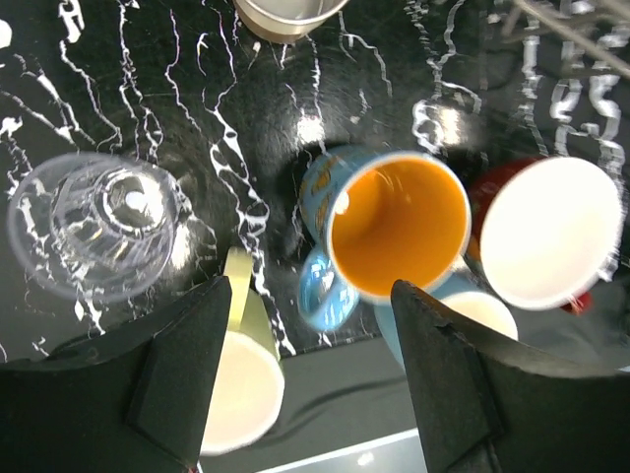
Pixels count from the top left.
The teal mug seen at (399,226): how far in front of the fingers, along the direction the hand points?
a. 4.2 inches
b. 11.3 inches
c. 6.9 inches
d. 2.6 inches
a
Left or right: which way must the jaws travel to line up with the teal mug seen at (399,226)?
a. left
b. right
b
